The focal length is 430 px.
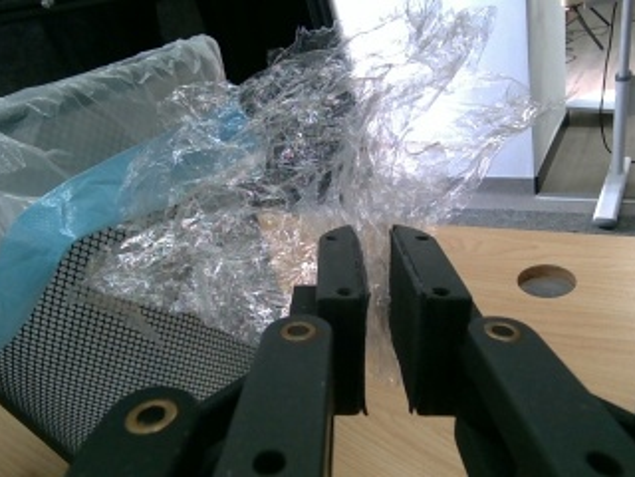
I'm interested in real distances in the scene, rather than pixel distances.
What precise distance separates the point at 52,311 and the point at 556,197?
174.4cm

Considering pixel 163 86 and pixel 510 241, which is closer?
pixel 163 86

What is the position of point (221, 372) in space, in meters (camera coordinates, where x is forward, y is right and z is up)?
(0.267, -0.059, -0.082)

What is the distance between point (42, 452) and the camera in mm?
390

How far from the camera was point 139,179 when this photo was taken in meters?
0.156

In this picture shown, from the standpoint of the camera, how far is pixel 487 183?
1764mm

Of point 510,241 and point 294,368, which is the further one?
point 510,241

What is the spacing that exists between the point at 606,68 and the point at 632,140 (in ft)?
2.771

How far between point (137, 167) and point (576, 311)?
346 millimetres

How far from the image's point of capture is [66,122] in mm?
169

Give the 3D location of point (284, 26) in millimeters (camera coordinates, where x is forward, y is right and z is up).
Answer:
(1426, -107, 699)

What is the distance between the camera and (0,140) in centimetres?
15.8

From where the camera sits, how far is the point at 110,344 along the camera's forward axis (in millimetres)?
232

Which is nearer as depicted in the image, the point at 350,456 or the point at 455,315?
the point at 455,315

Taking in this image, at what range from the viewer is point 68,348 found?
22.9cm

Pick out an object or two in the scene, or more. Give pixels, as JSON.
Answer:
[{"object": "crinkled clear plastic sheet", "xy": [314, 167]}]

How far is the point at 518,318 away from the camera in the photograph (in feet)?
1.170
